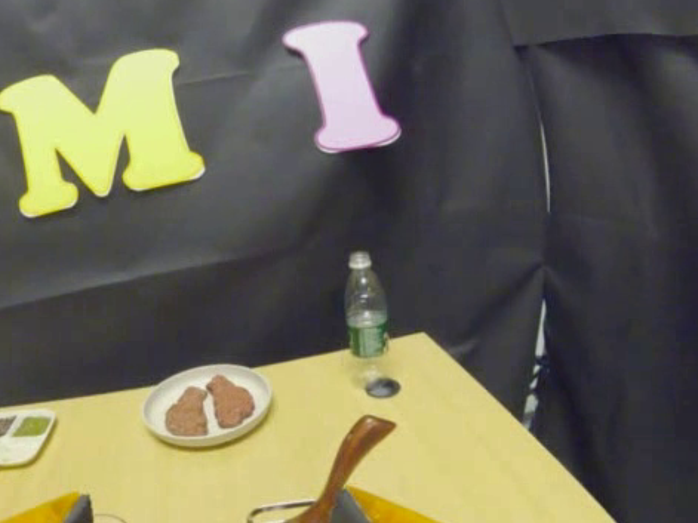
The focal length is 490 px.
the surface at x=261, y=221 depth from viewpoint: 866 mm.
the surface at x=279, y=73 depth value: 848 mm.
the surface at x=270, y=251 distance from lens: 879 mm.
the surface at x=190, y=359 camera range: 858 mm.
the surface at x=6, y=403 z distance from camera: 732 mm.
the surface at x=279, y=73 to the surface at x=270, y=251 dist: 393 mm.
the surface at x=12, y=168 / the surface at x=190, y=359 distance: 549 mm.
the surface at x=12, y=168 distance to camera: 708 mm.
